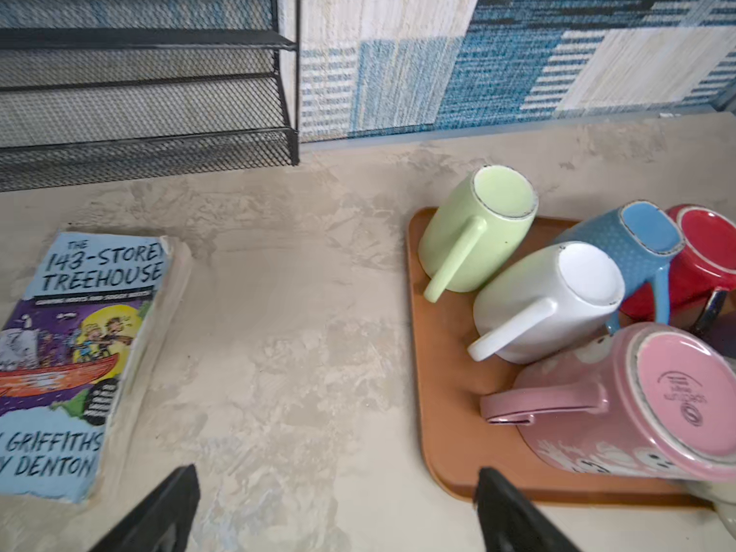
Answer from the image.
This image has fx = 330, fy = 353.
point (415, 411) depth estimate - 30 cm.
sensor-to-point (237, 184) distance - 37 cm.
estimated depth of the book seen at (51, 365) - 23 cm.
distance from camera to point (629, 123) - 55 cm.
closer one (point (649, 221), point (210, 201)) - Point (649, 221).
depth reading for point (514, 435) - 31 cm.
